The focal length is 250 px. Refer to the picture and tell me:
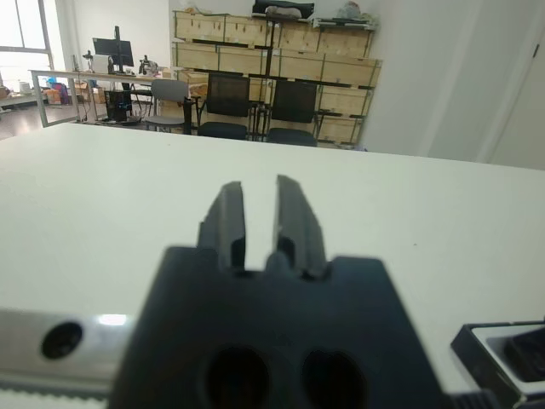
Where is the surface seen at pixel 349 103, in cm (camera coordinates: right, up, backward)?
(93.9, 104.4, -256.3)

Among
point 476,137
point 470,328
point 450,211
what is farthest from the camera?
point 476,137

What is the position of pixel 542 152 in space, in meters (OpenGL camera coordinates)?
(1.878, 0.349, -1.585)

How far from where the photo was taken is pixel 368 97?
2532 mm

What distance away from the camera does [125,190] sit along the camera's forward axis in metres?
0.338

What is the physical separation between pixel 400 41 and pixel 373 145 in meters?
0.942

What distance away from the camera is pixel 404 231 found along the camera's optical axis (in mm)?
306

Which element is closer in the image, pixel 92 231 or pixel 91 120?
pixel 92 231

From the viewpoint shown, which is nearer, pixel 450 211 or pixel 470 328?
pixel 470 328

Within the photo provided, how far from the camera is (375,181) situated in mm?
457

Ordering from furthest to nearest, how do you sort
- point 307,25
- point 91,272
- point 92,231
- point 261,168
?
point 307,25
point 261,168
point 92,231
point 91,272

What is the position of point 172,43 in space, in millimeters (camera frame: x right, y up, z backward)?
(-853, 1626, -2515)

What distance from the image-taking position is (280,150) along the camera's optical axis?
595 millimetres

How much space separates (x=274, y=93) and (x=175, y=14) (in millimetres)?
1213

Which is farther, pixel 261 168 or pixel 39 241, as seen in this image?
pixel 261 168

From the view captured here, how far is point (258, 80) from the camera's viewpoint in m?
2.576

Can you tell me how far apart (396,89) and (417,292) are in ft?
8.819

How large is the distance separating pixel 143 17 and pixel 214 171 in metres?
3.681

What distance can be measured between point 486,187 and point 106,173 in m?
0.687

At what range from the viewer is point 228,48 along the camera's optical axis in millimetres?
2504

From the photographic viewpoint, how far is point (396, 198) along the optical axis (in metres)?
0.398

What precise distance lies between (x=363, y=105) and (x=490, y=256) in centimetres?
266.0

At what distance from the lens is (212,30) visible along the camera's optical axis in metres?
2.454
